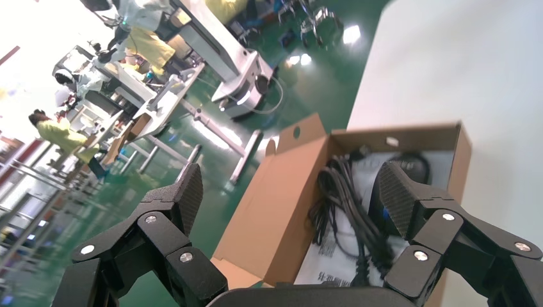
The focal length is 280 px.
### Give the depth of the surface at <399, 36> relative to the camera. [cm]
55.3

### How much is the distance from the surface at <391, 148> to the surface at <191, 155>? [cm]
276.4

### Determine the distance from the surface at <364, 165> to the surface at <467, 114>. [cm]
14.5

